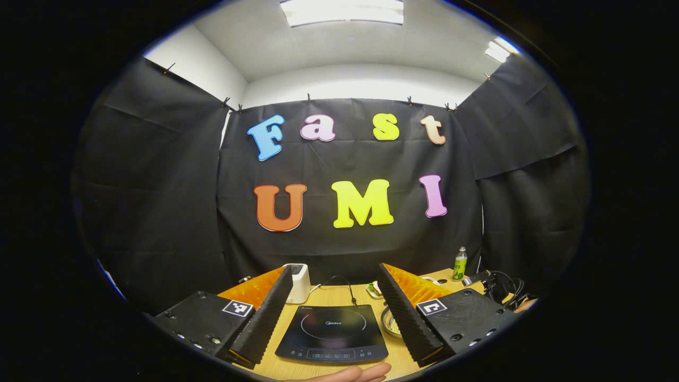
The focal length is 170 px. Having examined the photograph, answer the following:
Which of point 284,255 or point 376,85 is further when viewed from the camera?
point 376,85

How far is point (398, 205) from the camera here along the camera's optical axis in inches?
35.90

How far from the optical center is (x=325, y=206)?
917mm

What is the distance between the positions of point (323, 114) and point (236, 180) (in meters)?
0.764

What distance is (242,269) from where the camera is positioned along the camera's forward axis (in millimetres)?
799

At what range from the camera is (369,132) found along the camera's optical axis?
1014mm

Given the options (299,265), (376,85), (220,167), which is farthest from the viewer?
(376,85)

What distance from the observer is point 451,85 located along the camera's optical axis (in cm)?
117.3

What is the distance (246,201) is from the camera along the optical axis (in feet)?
3.000

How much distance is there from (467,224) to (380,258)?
22.82 inches

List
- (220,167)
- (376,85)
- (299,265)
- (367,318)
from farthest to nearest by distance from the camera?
(376,85) → (220,167) → (299,265) → (367,318)

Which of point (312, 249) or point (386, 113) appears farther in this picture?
point (386, 113)

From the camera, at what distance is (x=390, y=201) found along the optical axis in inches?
36.16

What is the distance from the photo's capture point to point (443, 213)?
2.773 feet

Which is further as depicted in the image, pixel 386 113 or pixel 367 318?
pixel 386 113

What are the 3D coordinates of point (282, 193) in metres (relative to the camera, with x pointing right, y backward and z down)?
(-0.315, -0.938, 0.002)

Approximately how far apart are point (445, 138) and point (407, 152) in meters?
0.346

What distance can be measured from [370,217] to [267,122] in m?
1.009

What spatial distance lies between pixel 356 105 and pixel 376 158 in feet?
1.589

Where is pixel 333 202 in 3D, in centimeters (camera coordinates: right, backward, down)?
(-1.9, -92.1, 6.1)

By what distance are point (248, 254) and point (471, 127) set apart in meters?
1.738

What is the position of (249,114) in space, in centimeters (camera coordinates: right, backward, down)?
(-69.1, -107.3, -69.9)

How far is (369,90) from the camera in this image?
1.218m
